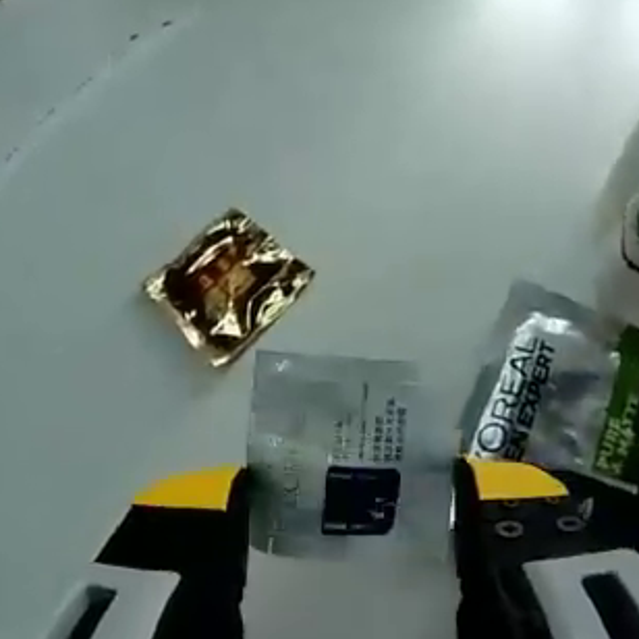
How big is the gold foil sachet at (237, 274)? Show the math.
Real size ≈ 6.4 cm
Opposite edges: (179, 329), (274, 240)
Apparent size = √((274 - 179)² + (329 - 240)²) = 130 px
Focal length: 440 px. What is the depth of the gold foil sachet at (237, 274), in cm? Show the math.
Depth = focal length · real size / apparent size = 440 · 6.4 / 130 = 21.7 cm
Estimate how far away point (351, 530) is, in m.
0.107
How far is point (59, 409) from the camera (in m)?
0.177
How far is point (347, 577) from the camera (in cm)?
13.7
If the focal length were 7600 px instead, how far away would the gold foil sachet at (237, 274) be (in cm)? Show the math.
Depth = focal length · real size / apparent size = 7600 · 6.4 / 130 = 374.2 cm
